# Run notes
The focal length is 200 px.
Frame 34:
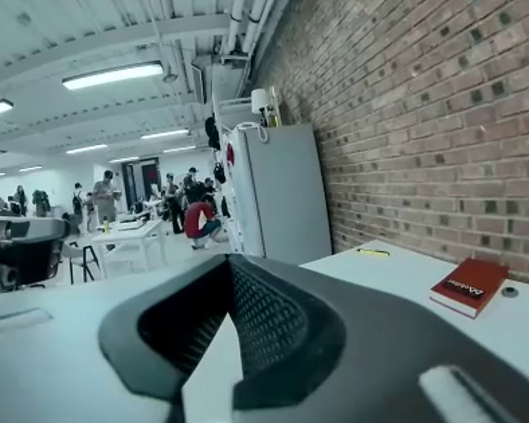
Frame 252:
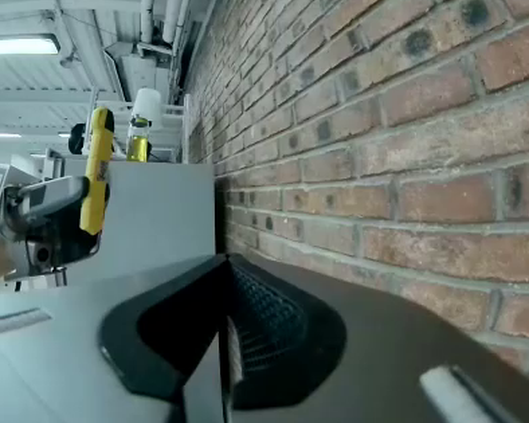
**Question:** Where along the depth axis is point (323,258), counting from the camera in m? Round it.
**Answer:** 0.4

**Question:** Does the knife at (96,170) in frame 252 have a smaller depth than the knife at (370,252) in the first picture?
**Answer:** yes

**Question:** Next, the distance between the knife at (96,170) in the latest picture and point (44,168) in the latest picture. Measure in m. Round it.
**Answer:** 0.5

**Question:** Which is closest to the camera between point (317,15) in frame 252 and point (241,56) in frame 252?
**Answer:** point (317,15) in frame 252

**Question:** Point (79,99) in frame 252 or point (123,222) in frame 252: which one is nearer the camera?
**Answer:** point (123,222) in frame 252

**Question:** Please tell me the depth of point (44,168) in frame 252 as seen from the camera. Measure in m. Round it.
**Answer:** 0.4

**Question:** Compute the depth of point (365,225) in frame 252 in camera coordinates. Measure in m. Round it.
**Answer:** 0.3

